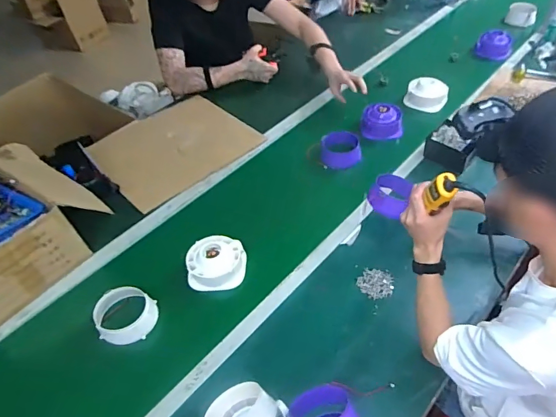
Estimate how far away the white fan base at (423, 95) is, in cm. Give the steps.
Opposite edges: (403, 97), (447, 97)
Actual span: about 15.6 cm
Apparent span = 447 - 403 = 44 px
Focal length: about 400 px
Distance = focal length * actual span / apparent span = 400 * 15.6 / 44 = 141.8 cm
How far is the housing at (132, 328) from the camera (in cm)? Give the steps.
Opposite edges: (91, 315), (159, 315)
Actual span: about 15.5 cm
Apparent span = 159 - 91 = 68 px
Distance = focal length * actual span / apparent span = 400 * 15.5 / 68 = 91.2 cm
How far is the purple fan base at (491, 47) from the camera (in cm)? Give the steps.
Opposite edges: (474, 46), (512, 46)
Actual span: about 15.5 cm
Apparent span = 512 - 474 = 38 px
Distance = focal length * actual span / apparent span = 400 * 15.5 / 38 = 163.2 cm
